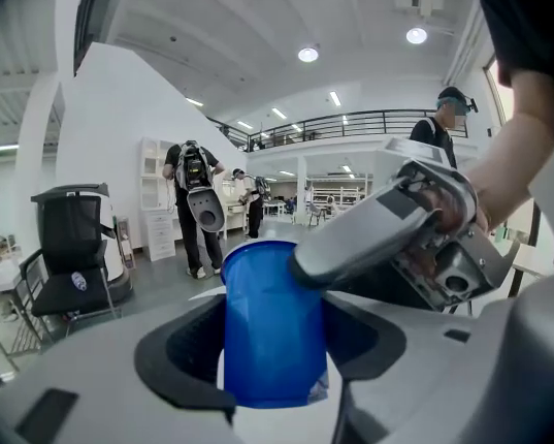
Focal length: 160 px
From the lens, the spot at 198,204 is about 136.5 cm away.
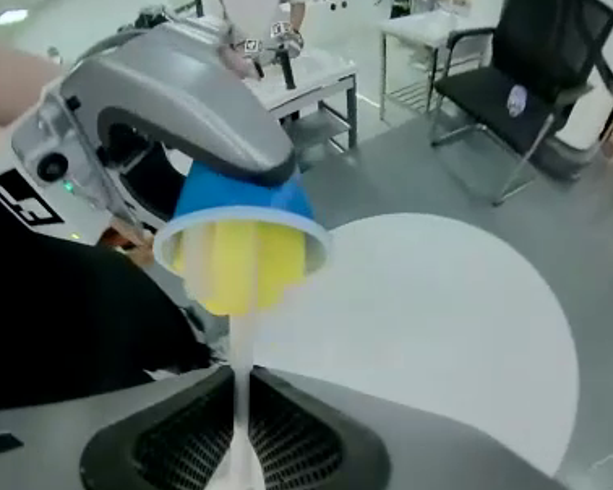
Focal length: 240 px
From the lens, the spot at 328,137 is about 134.8 cm away.
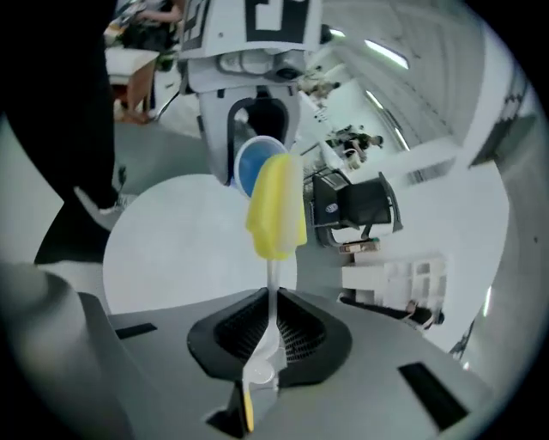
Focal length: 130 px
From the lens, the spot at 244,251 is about 32.1 cm away.
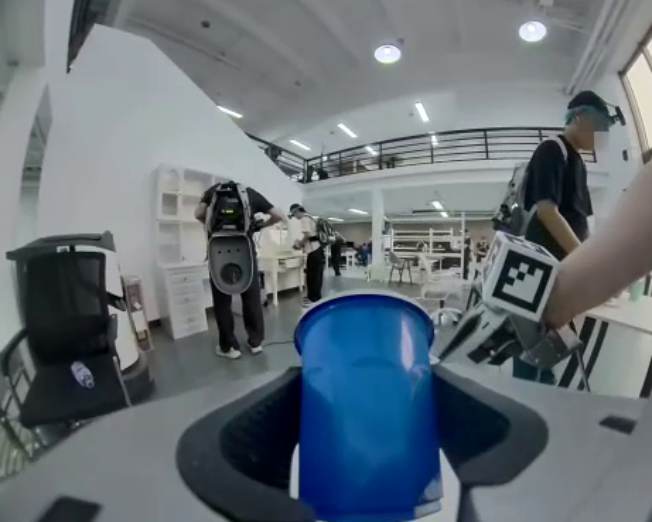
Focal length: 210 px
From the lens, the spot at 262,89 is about 547.7 cm away.
